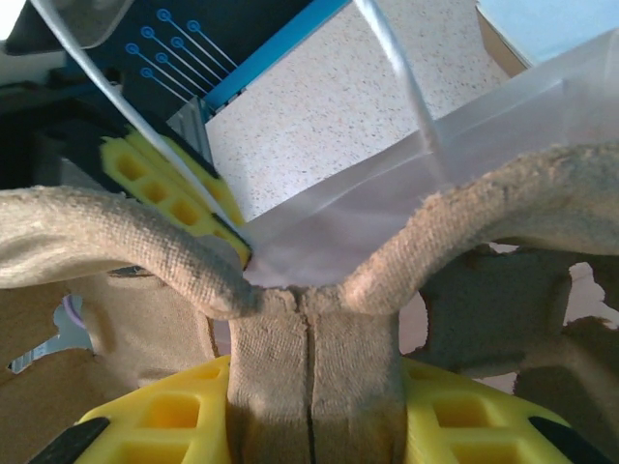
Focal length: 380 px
What is the true 3D distance from pixel (32, 78) to pixel (588, 33)?
=> 36.2 centimetres
Tell me the distance from the viewpoint to the brown pulp cup carrier at (280, 387).
=> 6.2 centimetres
How far away from the viewer does pixel (265, 412) sit?
=> 6.2 centimetres
what depth is pixel (411, 117) at
=> 42.1 centimetres
What depth does the camera see pixel (431, 401) at?
=> 6.8 centimetres
